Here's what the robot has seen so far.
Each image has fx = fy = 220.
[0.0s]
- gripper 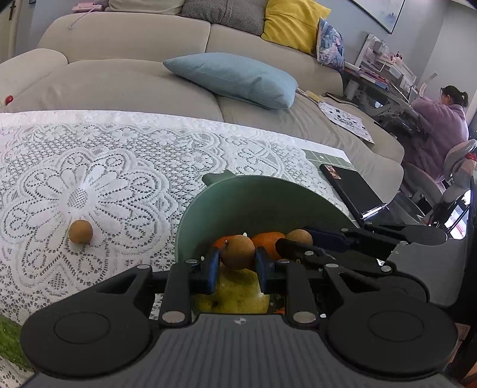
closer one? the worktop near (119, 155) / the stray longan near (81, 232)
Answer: Looks like the stray longan.
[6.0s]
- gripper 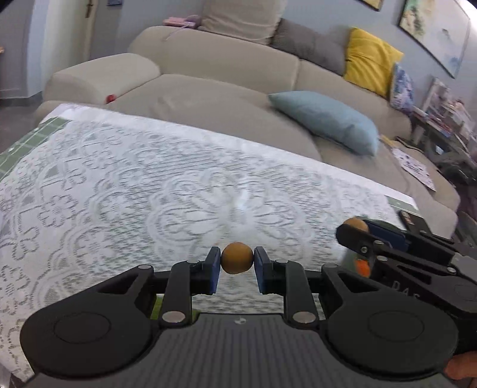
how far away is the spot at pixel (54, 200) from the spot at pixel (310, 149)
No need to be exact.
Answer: approx 0.68 metres
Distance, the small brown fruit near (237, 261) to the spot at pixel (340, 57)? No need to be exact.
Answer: About 1.46 metres apart.
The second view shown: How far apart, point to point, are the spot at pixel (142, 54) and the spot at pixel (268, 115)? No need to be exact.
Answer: I get 0.88 metres.
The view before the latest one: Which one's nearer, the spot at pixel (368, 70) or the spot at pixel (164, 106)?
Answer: The spot at pixel (164, 106) is the nearer one.
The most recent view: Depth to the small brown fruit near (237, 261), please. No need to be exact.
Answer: It's about 0.14 metres away.
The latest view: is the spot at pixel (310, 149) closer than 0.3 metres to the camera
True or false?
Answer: False.
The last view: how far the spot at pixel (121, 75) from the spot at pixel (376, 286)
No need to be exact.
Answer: About 1.00 metres apart.
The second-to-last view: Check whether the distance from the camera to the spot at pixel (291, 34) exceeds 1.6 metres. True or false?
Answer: False.
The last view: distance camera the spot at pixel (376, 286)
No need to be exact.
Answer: The depth is 0.07 metres.
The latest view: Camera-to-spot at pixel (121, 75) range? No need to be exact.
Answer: Looks like 0.71 metres.
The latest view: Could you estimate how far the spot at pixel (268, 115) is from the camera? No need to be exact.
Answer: The depth is 0.74 metres.
